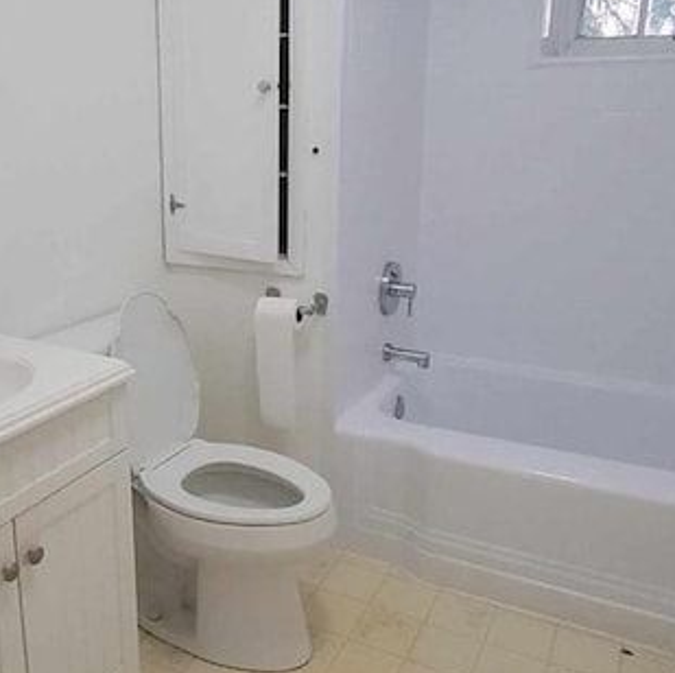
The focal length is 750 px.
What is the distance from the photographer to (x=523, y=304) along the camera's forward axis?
2.74m

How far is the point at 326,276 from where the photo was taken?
2088 mm

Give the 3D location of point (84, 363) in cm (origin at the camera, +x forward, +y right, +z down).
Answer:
(137, -48, 5)

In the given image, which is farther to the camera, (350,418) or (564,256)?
(564,256)

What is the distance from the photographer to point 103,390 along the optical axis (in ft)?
4.38

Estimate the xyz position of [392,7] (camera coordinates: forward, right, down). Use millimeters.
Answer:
(2266, 155, -989)

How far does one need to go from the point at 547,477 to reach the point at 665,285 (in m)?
0.92

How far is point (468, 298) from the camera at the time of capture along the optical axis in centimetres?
281

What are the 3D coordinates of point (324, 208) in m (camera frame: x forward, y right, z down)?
(2.04, -0.04, -0.35)

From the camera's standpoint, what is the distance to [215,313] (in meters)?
2.25

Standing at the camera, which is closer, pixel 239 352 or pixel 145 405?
pixel 145 405

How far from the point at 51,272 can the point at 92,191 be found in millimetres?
259

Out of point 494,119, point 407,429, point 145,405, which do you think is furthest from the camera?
point 494,119

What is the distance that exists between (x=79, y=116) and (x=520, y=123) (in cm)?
148

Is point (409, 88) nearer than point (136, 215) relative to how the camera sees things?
No

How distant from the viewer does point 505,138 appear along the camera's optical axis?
262cm

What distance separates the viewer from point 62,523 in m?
1.29

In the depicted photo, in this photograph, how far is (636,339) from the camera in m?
2.63

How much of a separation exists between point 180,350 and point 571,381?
1405mm

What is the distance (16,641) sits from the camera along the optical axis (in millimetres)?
1209

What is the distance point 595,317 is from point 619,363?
0.17m

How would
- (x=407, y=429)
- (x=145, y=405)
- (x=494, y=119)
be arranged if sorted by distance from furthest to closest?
(x=494, y=119) → (x=407, y=429) → (x=145, y=405)

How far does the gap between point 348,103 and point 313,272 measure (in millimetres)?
462
